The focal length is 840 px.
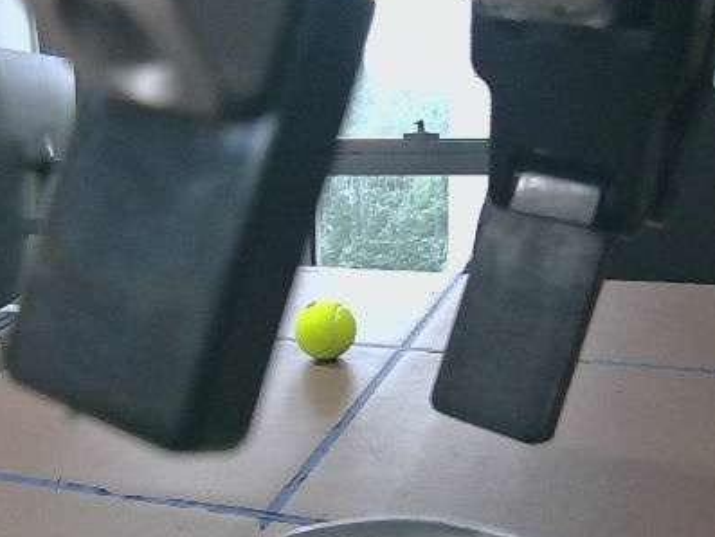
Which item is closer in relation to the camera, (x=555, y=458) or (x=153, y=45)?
(x=153, y=45)

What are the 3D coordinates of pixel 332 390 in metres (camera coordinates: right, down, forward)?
(-0.025, 0.121, 0.830)

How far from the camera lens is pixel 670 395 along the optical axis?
801 mm

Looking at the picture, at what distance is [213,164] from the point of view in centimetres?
8.3

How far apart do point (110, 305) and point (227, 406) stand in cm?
1.6

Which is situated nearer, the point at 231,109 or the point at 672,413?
the point at 231,109

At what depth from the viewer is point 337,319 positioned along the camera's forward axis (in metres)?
0.901

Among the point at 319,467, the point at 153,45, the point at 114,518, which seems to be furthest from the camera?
the point at 319,467

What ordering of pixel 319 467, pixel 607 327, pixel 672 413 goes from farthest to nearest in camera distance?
1. pixel 607 327
2. pixel 672 413
3. pixel 319 467

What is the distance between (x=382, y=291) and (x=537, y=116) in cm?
107.4

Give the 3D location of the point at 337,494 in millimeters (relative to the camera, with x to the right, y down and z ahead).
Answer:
(-15, 168, 612)

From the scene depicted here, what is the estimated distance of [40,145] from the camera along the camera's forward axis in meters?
1.167

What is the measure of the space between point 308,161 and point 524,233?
9.8cm

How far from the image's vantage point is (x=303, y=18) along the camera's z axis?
0.082m

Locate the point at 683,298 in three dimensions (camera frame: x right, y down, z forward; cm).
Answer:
(44.9, 4.2, 116.4)

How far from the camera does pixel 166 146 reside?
8.5 centimetres

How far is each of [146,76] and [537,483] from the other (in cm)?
59.5

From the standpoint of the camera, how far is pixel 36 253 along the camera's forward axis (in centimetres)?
9.3

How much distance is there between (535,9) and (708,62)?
0.040 m

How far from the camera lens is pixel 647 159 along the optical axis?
0.520 ft

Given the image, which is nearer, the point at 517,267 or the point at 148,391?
the point at 148,391

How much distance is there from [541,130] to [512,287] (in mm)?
33

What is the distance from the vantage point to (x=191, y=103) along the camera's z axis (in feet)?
0.262
